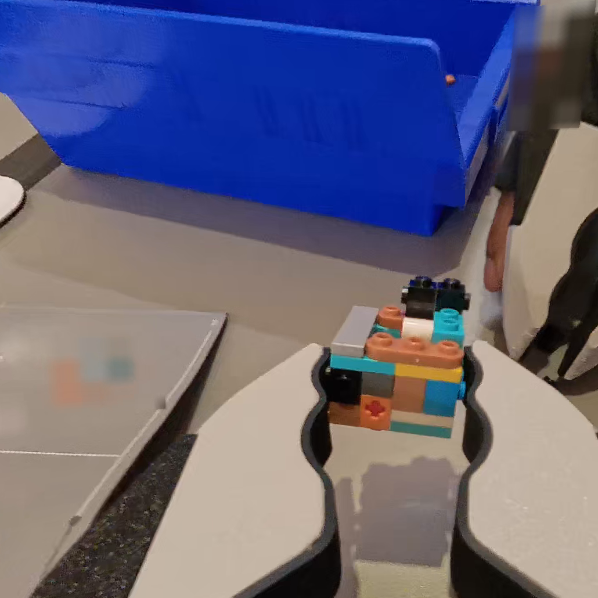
<question>How far away from the viewer does point (407, 114) sit?
[A] 32.9 cm
[B] 21.7 cm</question>
<answer>[B]</answer>
<question>Please determine whether point (420, 597) is closer to the camera than point (32, 465).
[A] No
[B] Yes</question>
<answer>[B]</answer>
<question>Can you tell how far point (408, 236) is from the camera?
[A] 27.6 cm
[B] 17.0 cm
[C] 10.5 cm
[D] 6.5 cm</question>
<answer>[A]</answer>
<question>How much distance separates the camera from point (517, 188)?
[A] 17.8 cm
[B] 27.6 cm</question>
<answer>[A]</answer>
<question>Point (512, 418) and point (334, 50): which of them is farther from the lens?
[A] point (334, 50)
[B] point (512, 418)</question>
<answer>[A]</answer>
